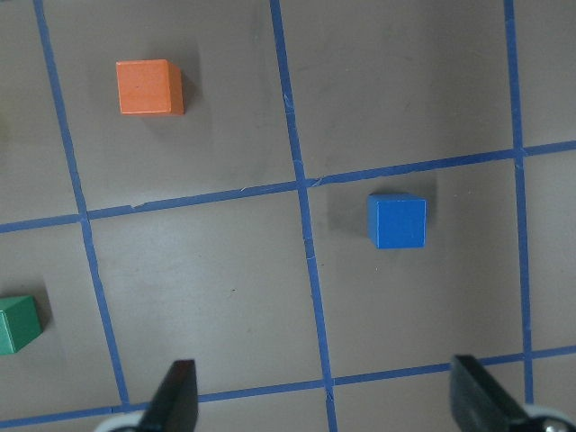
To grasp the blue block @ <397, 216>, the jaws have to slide right.
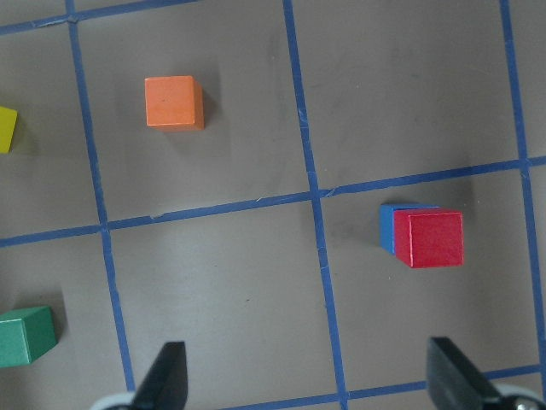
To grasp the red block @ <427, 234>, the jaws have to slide right.
